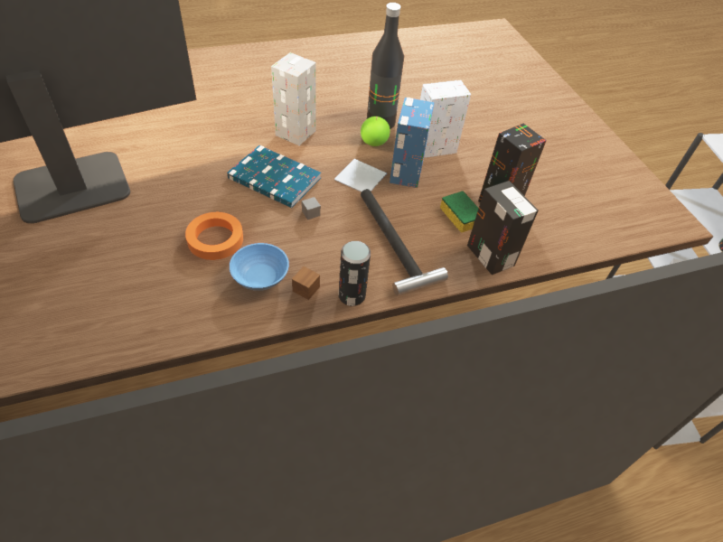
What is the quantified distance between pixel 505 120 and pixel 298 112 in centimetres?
56.9

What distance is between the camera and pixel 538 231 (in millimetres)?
1242

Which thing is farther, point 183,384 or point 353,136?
point 353,136

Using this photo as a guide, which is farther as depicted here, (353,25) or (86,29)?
(353,25)

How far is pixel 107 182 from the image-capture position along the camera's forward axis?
4.061ft

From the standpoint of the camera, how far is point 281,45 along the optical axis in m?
1.67

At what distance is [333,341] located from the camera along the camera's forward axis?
2.13 metres

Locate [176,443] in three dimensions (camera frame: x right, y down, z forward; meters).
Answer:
(-0.230, 0.215, 0.701)

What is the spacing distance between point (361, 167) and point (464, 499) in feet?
2.79

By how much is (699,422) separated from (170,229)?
6.322 ft

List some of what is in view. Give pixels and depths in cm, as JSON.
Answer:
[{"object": "box", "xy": [294, 98], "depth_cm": 128.1}]

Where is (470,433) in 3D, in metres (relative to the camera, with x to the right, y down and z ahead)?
(0.198, 0.295, 1.023)

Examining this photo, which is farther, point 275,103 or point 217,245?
point 275,103

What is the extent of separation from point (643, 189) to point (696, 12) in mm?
3776

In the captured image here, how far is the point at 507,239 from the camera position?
1.07 meters

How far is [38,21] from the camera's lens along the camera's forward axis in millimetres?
972

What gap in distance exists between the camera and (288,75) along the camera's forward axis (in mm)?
1244

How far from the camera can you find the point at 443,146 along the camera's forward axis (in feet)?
4.50
